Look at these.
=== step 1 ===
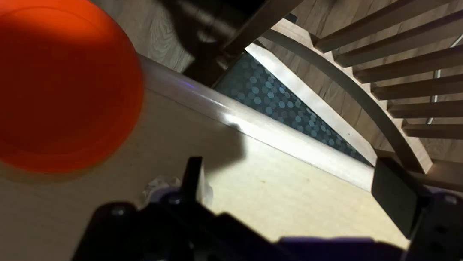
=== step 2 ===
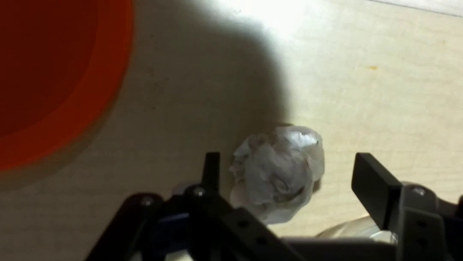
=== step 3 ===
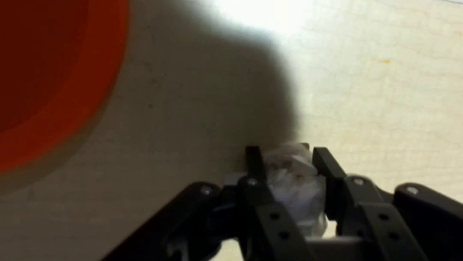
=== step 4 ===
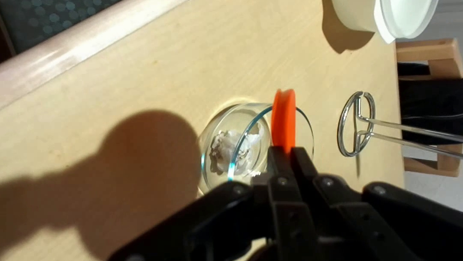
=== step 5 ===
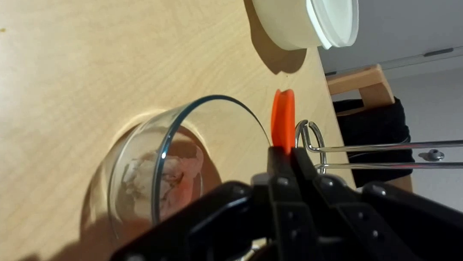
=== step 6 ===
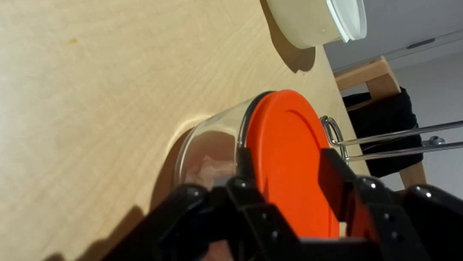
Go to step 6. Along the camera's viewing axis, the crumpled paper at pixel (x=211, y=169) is 20.5 cm out.
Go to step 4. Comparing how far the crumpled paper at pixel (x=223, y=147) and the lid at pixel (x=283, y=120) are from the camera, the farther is the crumpled paper.
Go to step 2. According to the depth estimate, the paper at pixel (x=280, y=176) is 16.6 cm from the camera.
